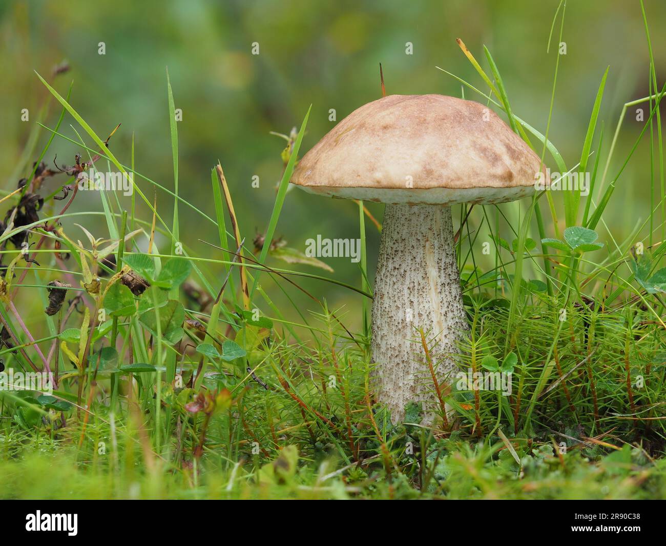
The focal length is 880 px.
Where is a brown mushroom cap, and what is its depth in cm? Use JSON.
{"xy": [421, 155], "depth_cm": 33.8}
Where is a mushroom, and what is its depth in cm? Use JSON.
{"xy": [419, 220], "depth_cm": 38.3}
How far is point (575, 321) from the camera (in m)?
0.36
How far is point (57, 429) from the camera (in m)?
0.35
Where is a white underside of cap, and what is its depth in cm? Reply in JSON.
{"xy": [426, 195], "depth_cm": 34.8}
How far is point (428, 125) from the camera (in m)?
0.35
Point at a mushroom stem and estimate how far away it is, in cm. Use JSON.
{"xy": [415, 306], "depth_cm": 38.2}
